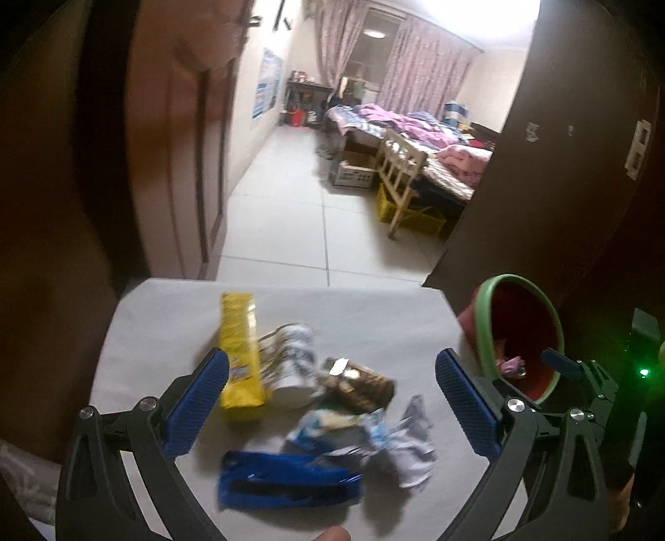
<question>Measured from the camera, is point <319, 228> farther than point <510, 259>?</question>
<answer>yes</answer>
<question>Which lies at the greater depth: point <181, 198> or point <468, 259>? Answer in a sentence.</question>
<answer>Between point <468, 259> and point <181, 198>, the one that lies farther from the camera is point <468, 259>.</answer>
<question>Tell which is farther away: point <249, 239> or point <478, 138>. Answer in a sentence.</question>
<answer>Comparing point <249, 239> with point <478, 138>, the object at greater depth is point <478, 138>.</answer>
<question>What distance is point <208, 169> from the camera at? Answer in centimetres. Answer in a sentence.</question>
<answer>In camera coordinates, point <208, 169> has a depth of 60.2 cm.</answer>
